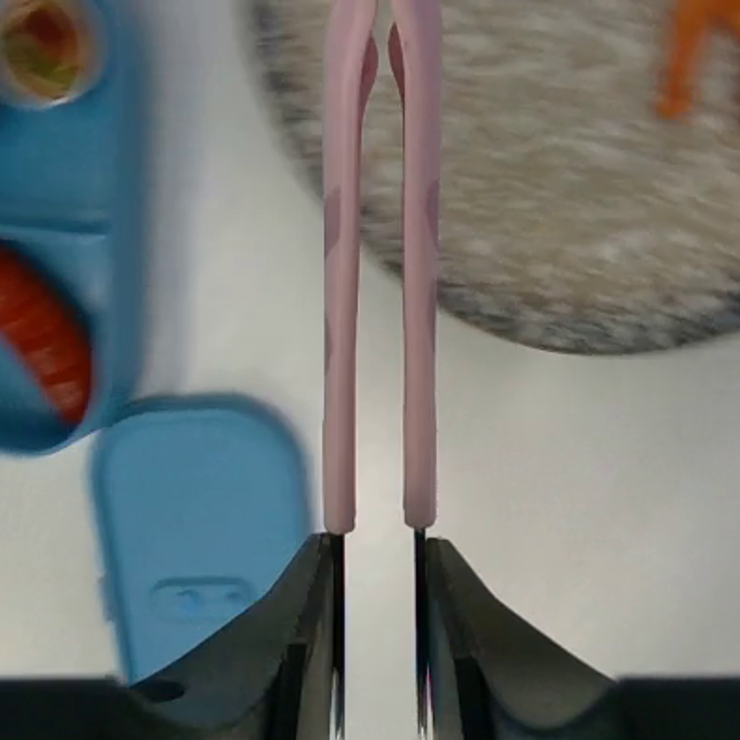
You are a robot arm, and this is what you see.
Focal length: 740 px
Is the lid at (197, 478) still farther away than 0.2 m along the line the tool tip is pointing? no
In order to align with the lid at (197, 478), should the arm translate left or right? I'd say left.
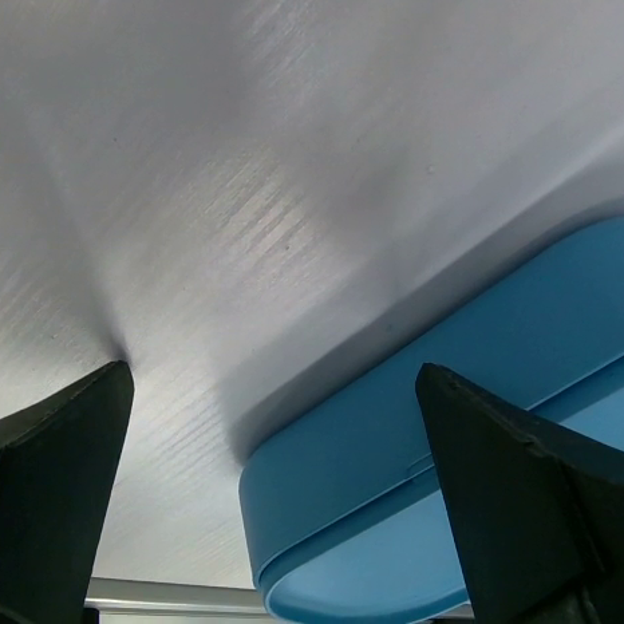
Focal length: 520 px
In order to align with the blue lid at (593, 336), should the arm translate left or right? I'd say right.
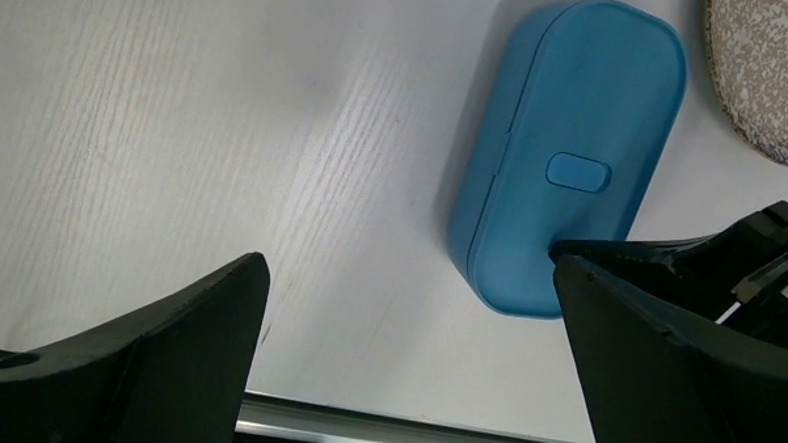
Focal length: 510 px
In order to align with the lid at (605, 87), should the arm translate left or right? I'd say right.
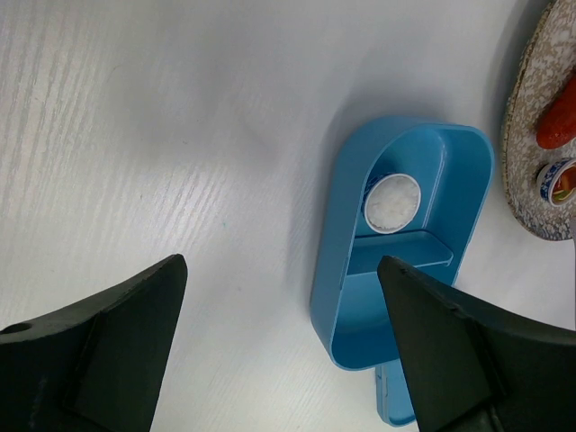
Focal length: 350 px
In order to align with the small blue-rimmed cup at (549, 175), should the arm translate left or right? I'd say right.
